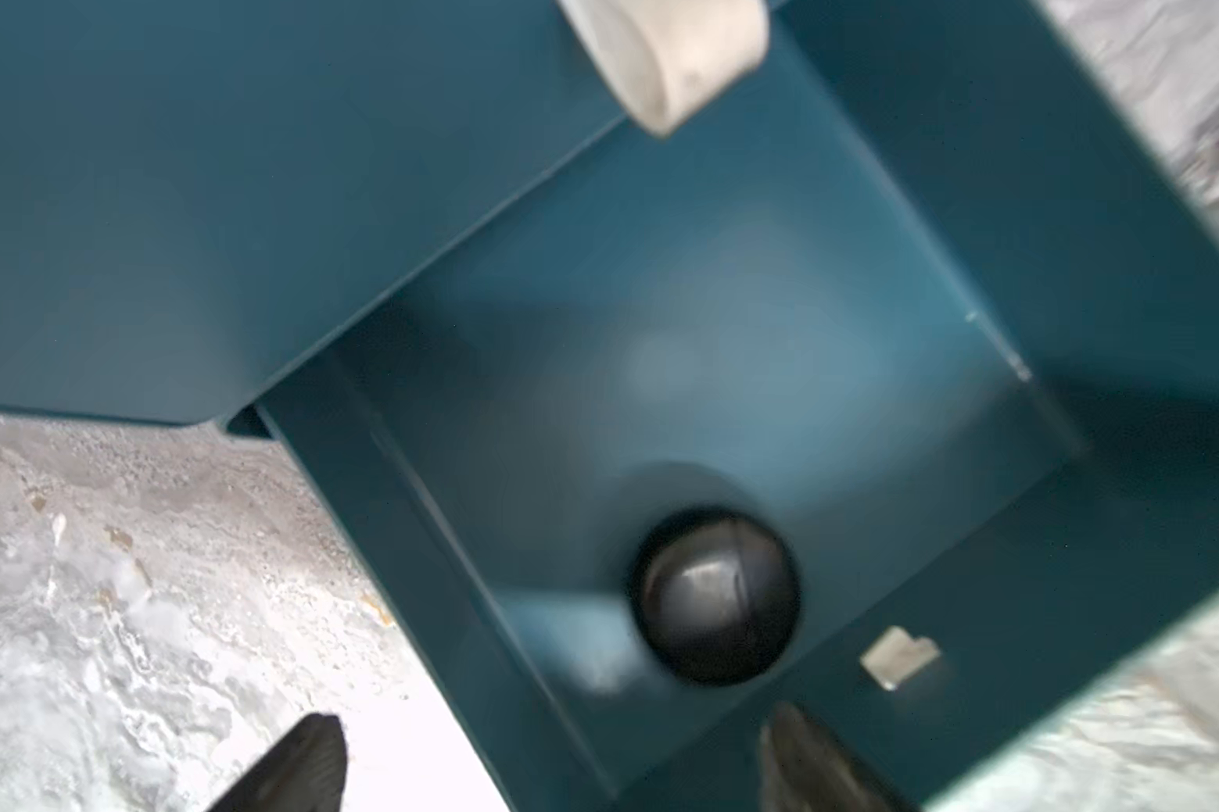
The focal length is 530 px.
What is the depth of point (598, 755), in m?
0.16
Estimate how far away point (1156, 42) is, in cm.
16.3
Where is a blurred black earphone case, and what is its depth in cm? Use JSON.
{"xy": [716, 595], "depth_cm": 14.4}
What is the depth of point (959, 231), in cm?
15.5
